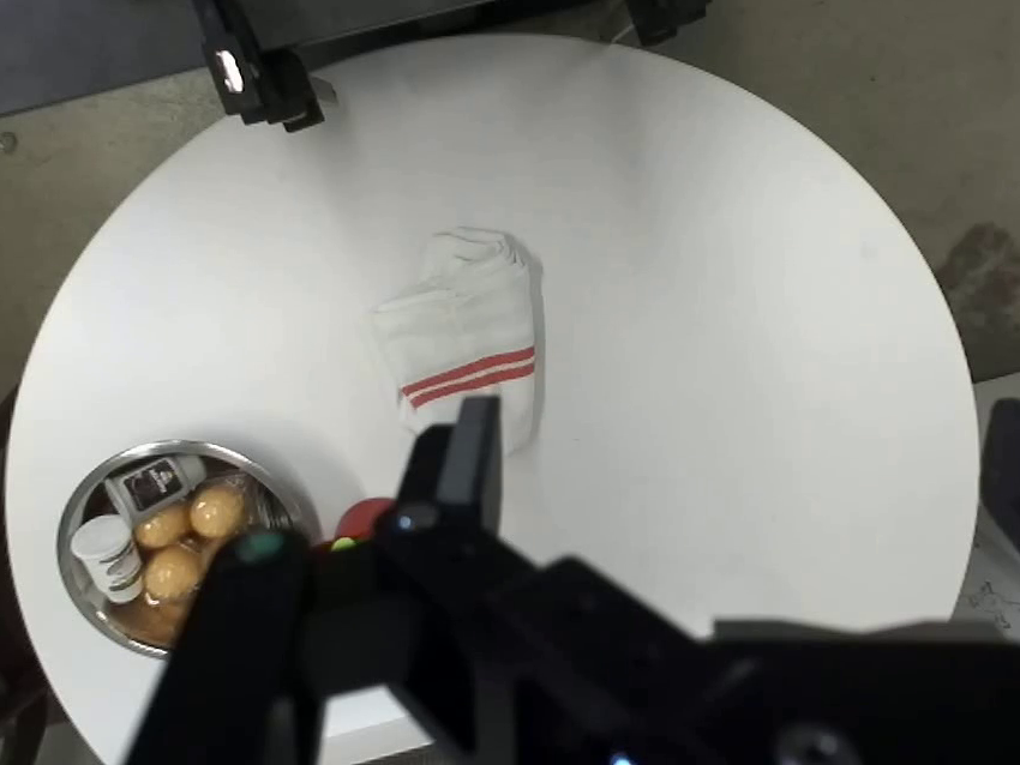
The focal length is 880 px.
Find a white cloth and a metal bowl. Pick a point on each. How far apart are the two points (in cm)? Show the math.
White cloth: at (451, 325), depth ≈ 74.9 cm
Metal bowl: at (286, 509), depth ≈ 75.2 cm
Difference across the image ≈ 21.1 cm
Depth difference = 75.2 − 74.9 = 0.3 cm
Straight-line distance = √(difference across the image² + depth difference²) = √(21.1² + 0.3²) = 21.1 cm
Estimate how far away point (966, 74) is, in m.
1.511
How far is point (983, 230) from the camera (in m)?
1.589
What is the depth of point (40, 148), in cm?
147.1
